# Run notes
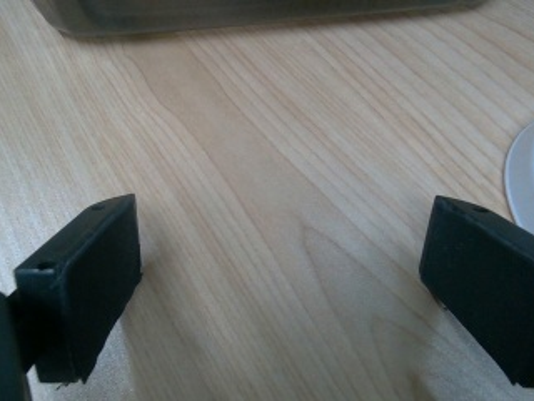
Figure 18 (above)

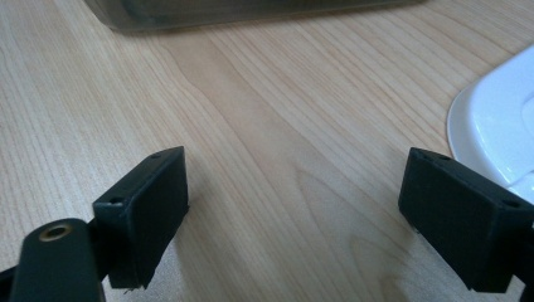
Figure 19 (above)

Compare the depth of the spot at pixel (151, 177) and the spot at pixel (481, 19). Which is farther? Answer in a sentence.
I think the spot at pixel (481, 19).
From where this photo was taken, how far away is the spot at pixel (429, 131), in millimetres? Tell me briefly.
Close to 115 mm.
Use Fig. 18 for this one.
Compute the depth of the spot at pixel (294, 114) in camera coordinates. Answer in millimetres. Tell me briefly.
128 mm from the camera.
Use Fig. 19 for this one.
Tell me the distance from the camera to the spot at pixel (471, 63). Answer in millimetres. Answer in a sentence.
It's 133 mm away.
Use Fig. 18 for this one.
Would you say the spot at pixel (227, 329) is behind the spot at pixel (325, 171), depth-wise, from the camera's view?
No
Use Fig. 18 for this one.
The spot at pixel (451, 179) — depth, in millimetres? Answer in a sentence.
Its depth is about 118 mm.
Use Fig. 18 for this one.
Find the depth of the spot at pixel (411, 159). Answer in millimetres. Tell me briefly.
121 mm or so.
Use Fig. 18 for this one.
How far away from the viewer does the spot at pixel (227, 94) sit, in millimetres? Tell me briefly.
131 mm, roughly.
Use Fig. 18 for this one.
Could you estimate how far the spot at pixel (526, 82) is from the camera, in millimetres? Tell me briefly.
About 140 mm.
